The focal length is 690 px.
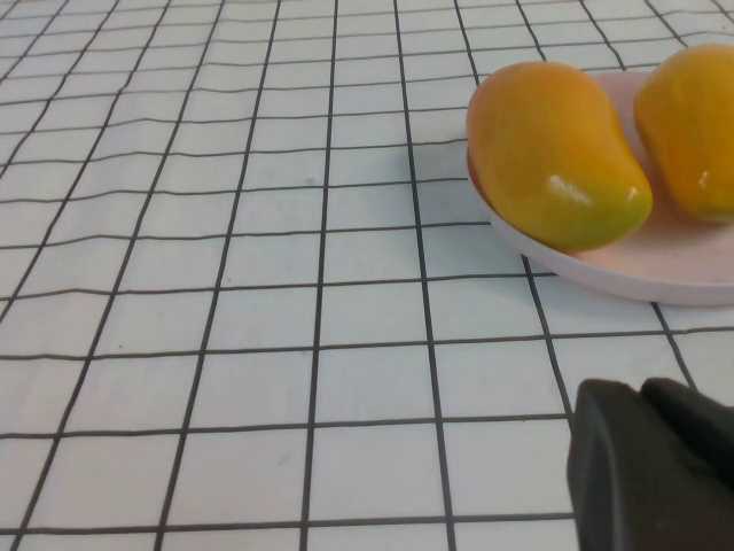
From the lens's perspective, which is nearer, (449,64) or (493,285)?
(493,285)

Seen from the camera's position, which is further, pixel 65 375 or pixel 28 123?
pixel 28 123

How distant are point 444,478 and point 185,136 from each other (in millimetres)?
292

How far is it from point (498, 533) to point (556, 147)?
6.19 inches

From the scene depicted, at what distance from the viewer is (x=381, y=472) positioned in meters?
0.251

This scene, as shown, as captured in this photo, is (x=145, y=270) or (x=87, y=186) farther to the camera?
(x=87, y=186)

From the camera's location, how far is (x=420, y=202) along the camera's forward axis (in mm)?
370

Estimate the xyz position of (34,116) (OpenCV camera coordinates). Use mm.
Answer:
(-226, -116, 481)

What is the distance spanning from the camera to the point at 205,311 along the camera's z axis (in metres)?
0.321

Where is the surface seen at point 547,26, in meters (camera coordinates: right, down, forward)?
(0.138, -0.192, 0.521)

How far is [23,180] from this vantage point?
0.420 meters

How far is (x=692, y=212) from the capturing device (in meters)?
0.320

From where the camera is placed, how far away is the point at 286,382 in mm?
286

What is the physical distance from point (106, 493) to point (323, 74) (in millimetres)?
336

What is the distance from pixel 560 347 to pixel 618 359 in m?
0.023

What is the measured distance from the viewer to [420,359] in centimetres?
28.8

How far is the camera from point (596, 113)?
12.07 inches

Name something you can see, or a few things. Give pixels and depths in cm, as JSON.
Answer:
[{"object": "pink plate", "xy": [642, 270], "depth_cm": 31.3}]
